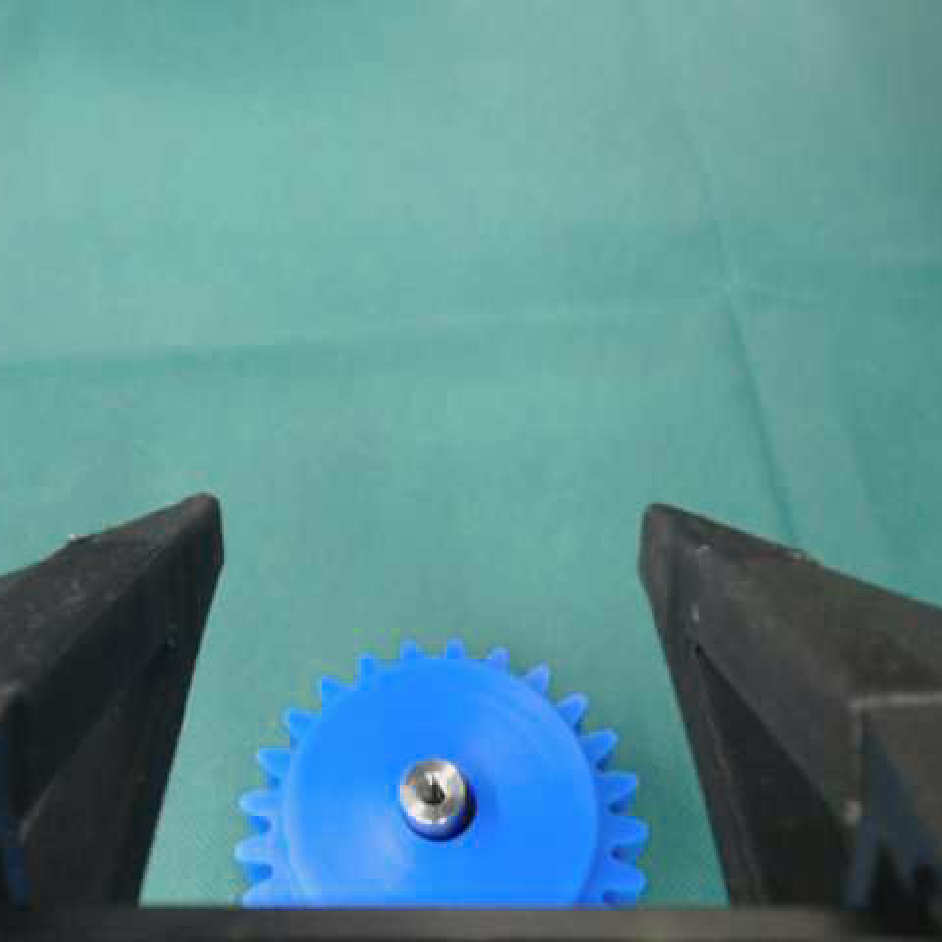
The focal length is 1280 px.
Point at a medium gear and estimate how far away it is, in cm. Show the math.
Pixel: (340, 805)
Edges: (267, 774), (630, 774)
Apparent span = 630 − 267 = 363 px
Actual span ≈ 7.1 cm
Depth = focal length × actual span ÷ apparent span = 1280 × 7.1 ÷ 363 = 25.0 cm
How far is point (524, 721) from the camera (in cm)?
24.4
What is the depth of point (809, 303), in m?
0.347
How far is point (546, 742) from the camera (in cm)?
24.1
